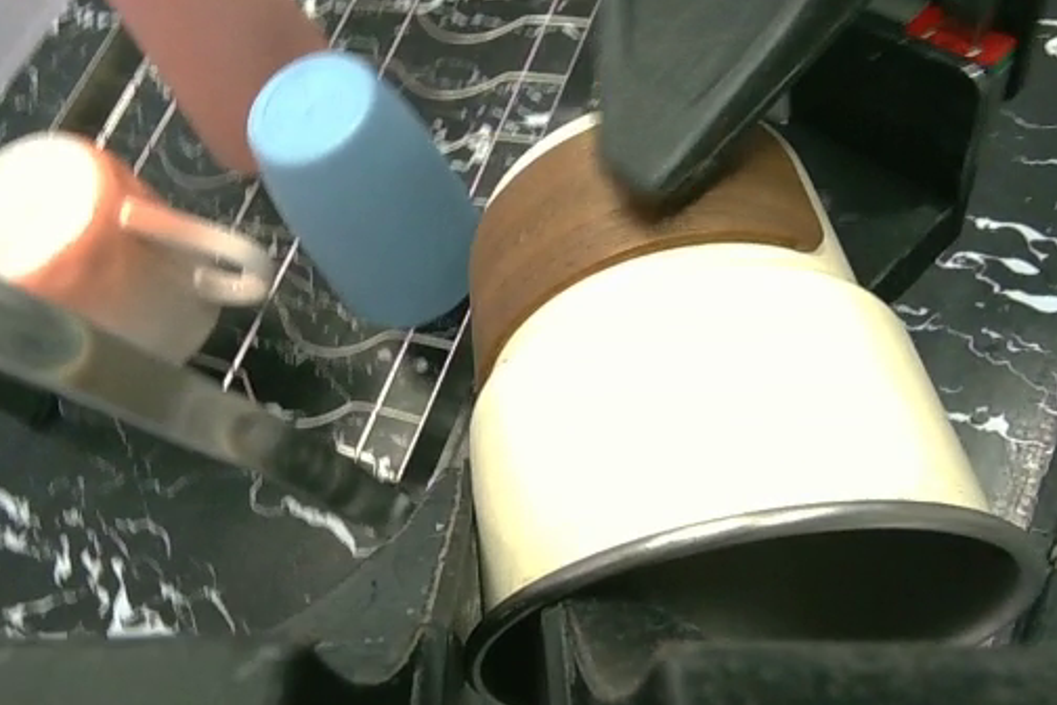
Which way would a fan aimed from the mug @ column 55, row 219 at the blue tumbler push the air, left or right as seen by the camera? right
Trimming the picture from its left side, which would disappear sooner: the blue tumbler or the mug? the mug
